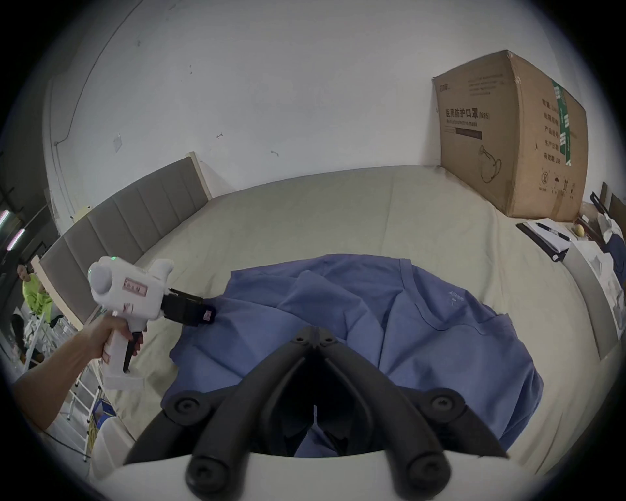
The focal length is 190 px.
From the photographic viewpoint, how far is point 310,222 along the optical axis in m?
0.493

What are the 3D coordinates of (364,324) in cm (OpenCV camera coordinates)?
(6.2, 8.8, 20.7)

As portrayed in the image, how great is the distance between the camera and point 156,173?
0.742 meters

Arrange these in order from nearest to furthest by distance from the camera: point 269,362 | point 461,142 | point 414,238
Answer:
point 269,362
point 414,238
point 461,142

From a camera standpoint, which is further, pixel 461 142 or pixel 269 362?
pixel 461 142

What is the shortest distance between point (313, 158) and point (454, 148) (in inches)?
28.84

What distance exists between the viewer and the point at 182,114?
0.840 m

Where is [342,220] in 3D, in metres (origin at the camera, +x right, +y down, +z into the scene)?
(0.076, -0.078, 0.465)

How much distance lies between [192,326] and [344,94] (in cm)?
107.4

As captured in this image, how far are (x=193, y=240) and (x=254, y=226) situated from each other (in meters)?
0.266

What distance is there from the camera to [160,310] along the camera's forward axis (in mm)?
204

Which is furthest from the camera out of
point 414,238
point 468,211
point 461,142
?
point 461,142

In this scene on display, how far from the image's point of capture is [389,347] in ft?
0.596

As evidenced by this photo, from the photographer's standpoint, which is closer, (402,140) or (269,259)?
(269,259)

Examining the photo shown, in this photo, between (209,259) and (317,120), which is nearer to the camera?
(209,259)

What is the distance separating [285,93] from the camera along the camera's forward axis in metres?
0.741

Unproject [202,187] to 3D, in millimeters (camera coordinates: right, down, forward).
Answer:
(-771, -442, 1109)

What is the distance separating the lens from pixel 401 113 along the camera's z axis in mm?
699

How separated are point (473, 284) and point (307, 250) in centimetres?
31.9

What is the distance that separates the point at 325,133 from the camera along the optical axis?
0.851 metres

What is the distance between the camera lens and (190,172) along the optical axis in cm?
99.3

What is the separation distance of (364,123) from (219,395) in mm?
1054

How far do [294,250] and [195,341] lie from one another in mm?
264
